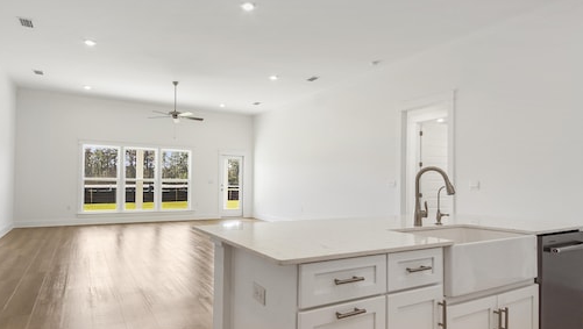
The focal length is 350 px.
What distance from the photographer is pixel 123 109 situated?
8707 millimetres

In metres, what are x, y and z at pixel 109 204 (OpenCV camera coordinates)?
(-4.65, 1.02, 8.59)

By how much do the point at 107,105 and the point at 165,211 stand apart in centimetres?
307

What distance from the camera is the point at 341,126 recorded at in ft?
23.8

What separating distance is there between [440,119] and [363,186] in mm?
1750

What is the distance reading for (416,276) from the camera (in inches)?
61.9

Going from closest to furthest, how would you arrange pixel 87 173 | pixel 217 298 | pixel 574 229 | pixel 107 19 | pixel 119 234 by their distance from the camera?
1. pixel 217 298
2. pixel 574 229
3. pixel 107 19
4. pixel 119 234
5. pixel 87 173

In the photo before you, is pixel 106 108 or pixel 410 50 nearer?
pixel 410 50

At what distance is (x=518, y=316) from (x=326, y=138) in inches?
232

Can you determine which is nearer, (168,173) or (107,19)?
(107,19)

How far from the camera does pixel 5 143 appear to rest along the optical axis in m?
6.43

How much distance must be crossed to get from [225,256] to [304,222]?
2.23 feet

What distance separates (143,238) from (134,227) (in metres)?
1.88

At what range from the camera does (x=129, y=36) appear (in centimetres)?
476

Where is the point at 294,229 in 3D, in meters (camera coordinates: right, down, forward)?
(0.01, 0.36, 1.90)

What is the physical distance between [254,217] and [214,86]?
445 cm

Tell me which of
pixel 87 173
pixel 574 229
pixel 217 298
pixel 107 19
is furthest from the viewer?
pixel 87 173

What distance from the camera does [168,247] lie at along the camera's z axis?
5.55 meters

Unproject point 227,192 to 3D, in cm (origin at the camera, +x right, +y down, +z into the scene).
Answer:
(-193, 85, 1034)

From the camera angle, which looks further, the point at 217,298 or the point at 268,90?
the point at 268,90

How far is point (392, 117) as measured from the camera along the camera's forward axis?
20.1 ft

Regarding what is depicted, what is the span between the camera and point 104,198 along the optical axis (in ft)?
28.0

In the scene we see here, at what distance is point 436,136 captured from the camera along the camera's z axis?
619 cm
